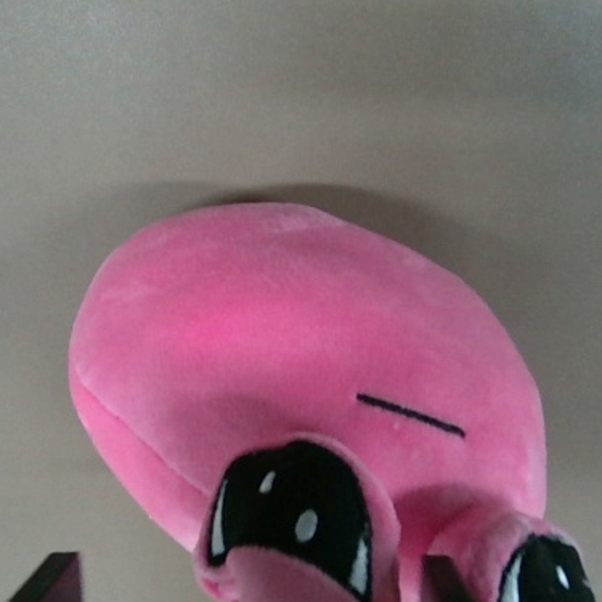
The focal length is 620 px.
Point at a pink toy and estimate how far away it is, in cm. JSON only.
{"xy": [307, 400], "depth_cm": 17.1}
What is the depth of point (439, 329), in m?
0.193
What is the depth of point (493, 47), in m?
0.248
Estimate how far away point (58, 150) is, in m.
0.265
